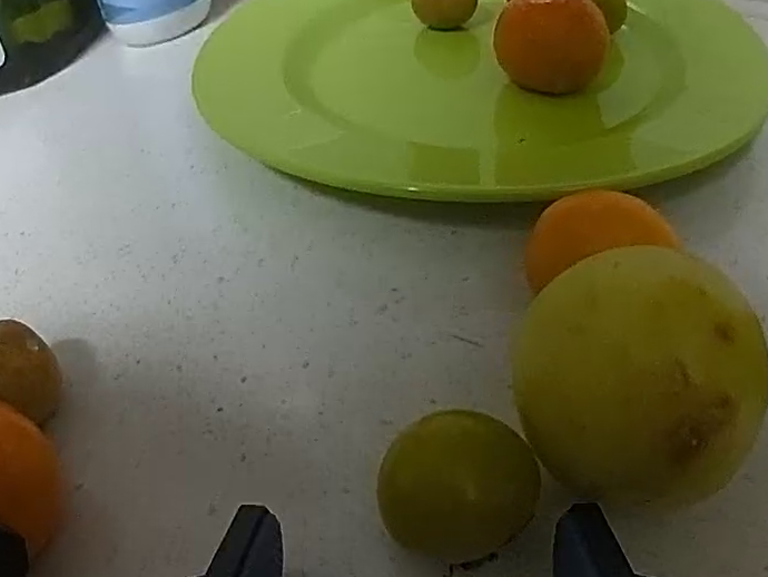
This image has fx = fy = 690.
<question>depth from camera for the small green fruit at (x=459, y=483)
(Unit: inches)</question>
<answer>The camera is 4.5 inches from the small green fruit at (x=459, y=483).</answer>
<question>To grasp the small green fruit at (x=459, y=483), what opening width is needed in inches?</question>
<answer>roughly 1.2 inches</answer>
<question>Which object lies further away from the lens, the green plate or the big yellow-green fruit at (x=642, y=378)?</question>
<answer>The green plate is more distant.</answer>
